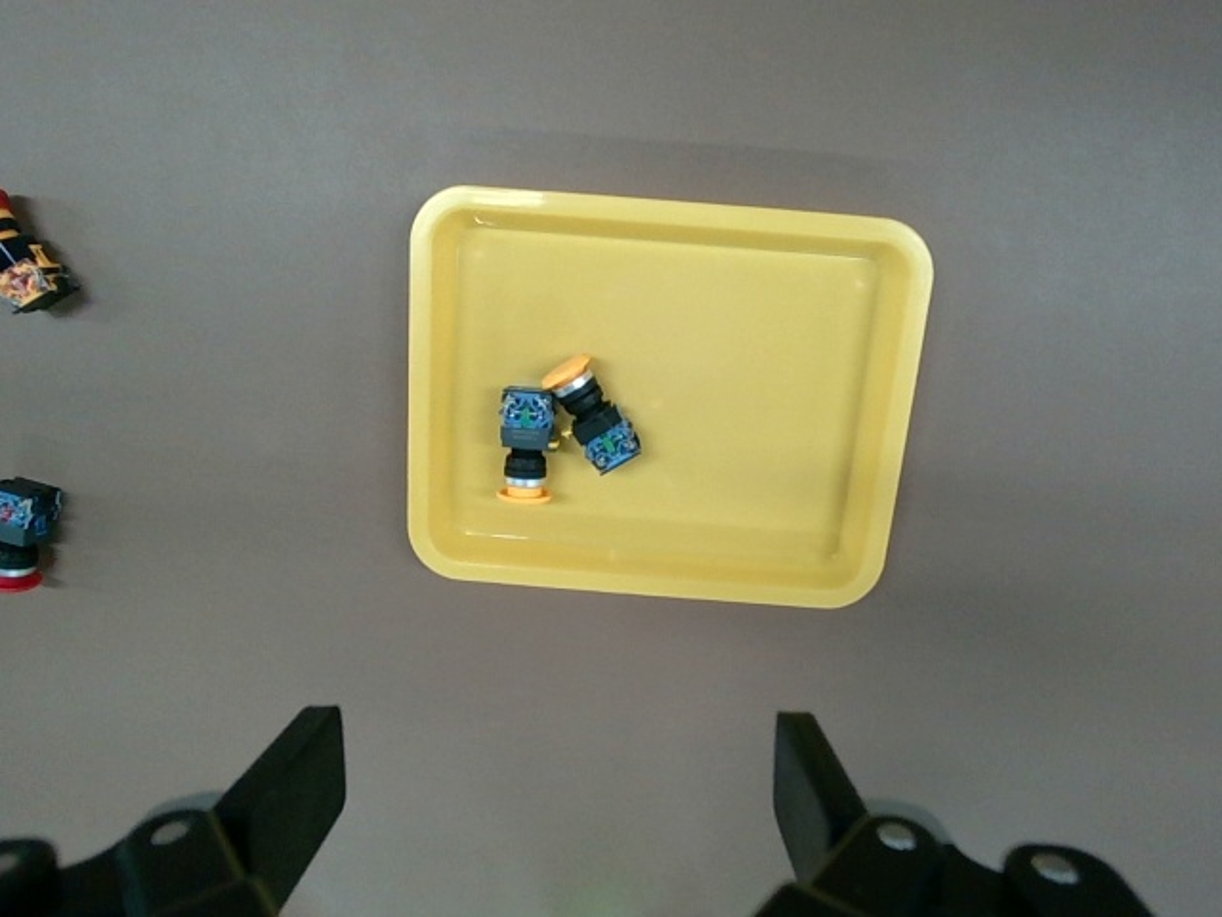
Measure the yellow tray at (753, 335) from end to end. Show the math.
True span: about 33.2 cm
Endpoints: (410, 378), (907, 417)
Span in the image = sqrt((907 - 410)^2 + (417 - 378)^2) = 499 px
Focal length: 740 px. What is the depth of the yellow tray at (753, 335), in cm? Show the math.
Distance from the camera = focal length * true span / span in the image = 740 * 33.2 / 499 = 49.2 cm
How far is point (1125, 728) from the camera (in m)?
0.570
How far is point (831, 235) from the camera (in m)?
0.469
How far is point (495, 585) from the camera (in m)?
0.556
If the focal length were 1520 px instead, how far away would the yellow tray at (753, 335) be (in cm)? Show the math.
Distance from the camera = focal length * true span / span in the image = 1520 * 33.2 / 499 = 101.1 cm
